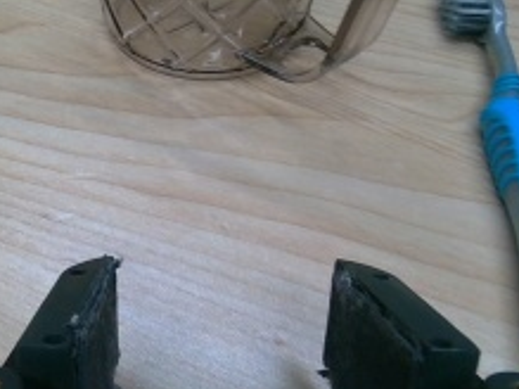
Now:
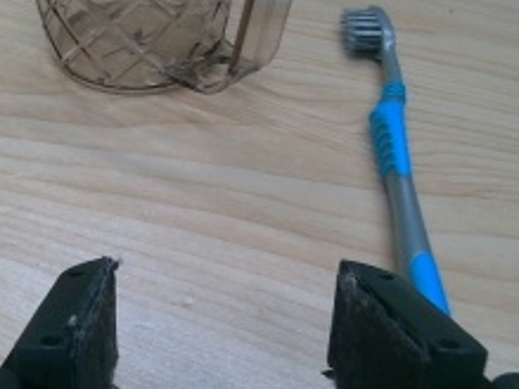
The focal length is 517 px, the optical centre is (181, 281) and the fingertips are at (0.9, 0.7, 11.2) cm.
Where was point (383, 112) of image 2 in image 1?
[500, 111]
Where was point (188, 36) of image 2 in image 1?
[272, 12]
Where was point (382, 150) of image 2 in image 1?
[501, 158]
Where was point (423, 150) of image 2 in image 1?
out of view
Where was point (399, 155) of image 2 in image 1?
out of view
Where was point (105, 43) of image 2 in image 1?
[175, 19]
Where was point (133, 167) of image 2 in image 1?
[208, 168]
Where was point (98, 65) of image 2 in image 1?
[164, 43]
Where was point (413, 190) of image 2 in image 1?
out of view
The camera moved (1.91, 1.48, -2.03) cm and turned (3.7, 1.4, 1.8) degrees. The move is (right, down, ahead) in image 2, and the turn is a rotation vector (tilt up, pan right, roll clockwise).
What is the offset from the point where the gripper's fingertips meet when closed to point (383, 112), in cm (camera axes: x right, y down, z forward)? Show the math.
In image 1: (500, 111)
Lens distortion: small
With the camera's turn undone = (500, 111) rotated by (-3.7, -1.4, -1.8) degrees = (472, 140)
Disparity in x = 472 - 383 = 89 px
Pixels from centre = 472 - 181 = 291 px
Depth = (focal length * move right - pixels from centre * move ahead) / disparity = (517 * 1.91 - 291 * (-2.03)) / 89 = (987.47 - (-590.73)) / 89 = 1578.2 / 89 = 17.7 cm
Right of the camera = (x - centre x) * depth / focal length = (383 - 181) * 17.7 / 517 = 6.9 cm
Down from the camera = (y - centre y) * depth / focal length = (112 - 281) * 17.7 / 517 = -5.8 cm
Offset = (right, down, depth) - fingertips = (6.9, -5.8, 17.7) - (0.9, 0.7, 11.2) = (6.0, -6.5, 6.5) cm
Would the fingertips close on that exact spot? no
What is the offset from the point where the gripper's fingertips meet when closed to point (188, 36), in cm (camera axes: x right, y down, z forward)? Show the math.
In image 1: (272, 12)
Lens distortion: small
With the camera's turn undone = (272, 12) rotated by (-3.7, -1.4, -1.8) degrees = (249, 52)
Disparity in x = 249 - 188 = 61 px
Pixels from centre = 249 - 181 = 68 px
Depth = (focal length * move right - pixels from centre * move ahead) / disparity = (517 * 1.91 - 68 * (-2.03)) / 61 = (987.47 - (-138.04)) / 61 = 1125.51 / 61 = 18.5 cm
Right of the camera = (x - centre x) * depth / focal length = (188 - 181) * 18.5 / 517 = 0.3 cm
Down from the camera = (y - centre y) * depth / focal length = (36 - 281) * 18.5 / 517 = -8.8 cm
Offset = (right, down, depth) - fingertips = (0.3, -8.8, 18.5) - (0.9, 0.7, 11.2) = (-0.6, -9.5, 7.3) cm
Would the fingertips close on that exact spot? no
